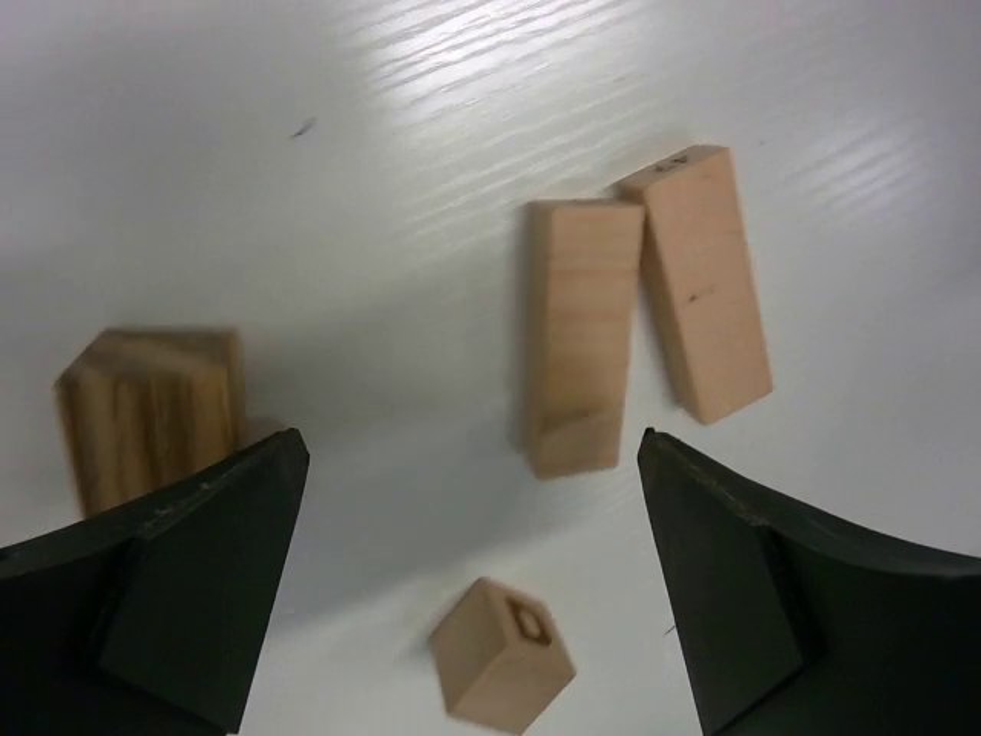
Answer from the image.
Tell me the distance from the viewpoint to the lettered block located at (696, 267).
Approximately 15.7 centimetres.
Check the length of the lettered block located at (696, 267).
Approximately 7.6 centimetres.
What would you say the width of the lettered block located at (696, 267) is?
Approximately 2.8 centimetres.
